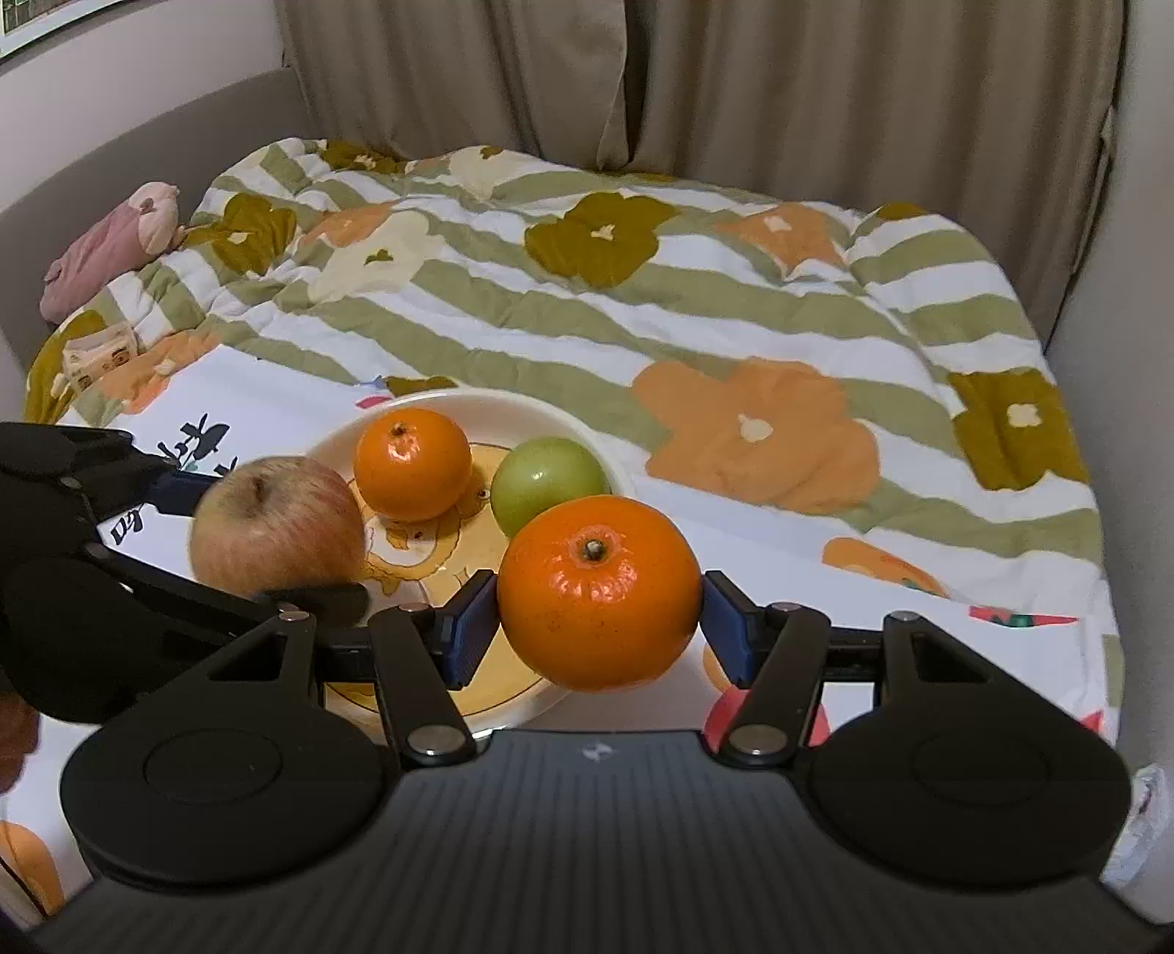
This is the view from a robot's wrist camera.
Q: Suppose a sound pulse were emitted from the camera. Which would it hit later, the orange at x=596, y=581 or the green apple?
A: The green apple.
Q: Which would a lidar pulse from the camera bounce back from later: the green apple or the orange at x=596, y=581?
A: The green apple.
